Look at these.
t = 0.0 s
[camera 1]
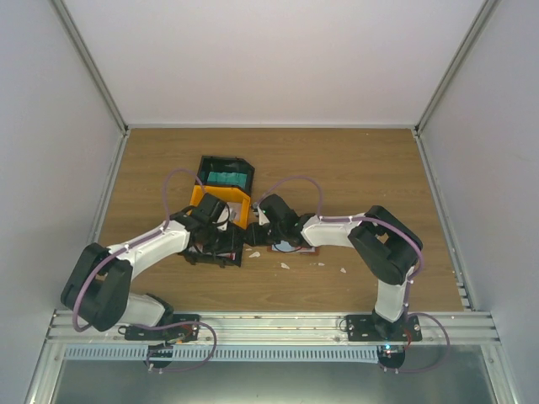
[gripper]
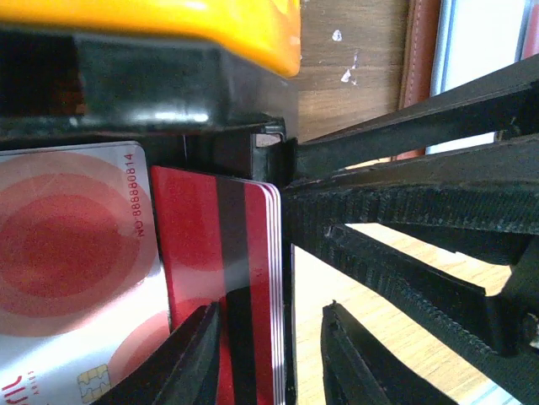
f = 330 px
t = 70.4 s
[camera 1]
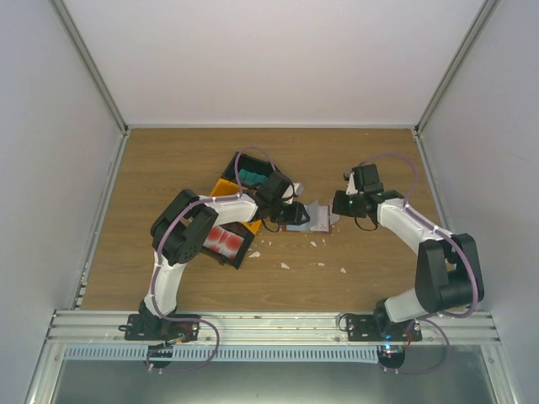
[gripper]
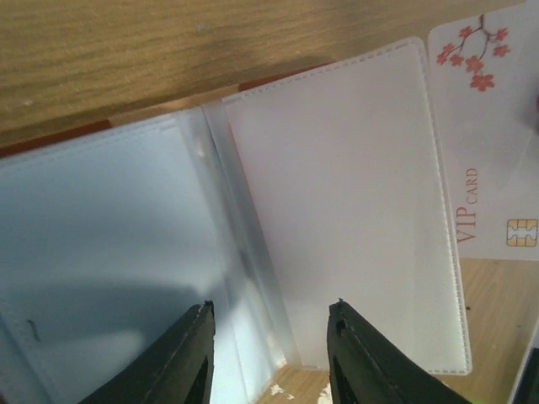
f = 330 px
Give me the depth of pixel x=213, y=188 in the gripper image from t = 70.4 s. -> About 107 mm.
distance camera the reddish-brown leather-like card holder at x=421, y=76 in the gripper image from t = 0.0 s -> About 147 mm.
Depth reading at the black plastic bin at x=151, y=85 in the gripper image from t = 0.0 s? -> About 33 mm.
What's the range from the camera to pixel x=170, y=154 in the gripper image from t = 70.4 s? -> About 98 mm.
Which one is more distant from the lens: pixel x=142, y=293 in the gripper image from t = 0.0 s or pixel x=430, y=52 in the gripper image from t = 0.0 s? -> Pixel x=430, y=52 in the gripper image from t = 0.0 s.
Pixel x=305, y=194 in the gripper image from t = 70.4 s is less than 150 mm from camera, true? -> Yes.
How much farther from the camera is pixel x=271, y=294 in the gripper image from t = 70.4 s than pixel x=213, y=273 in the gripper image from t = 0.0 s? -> 22 mm.
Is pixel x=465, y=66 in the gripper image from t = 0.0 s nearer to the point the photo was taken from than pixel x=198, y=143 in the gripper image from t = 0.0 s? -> No.
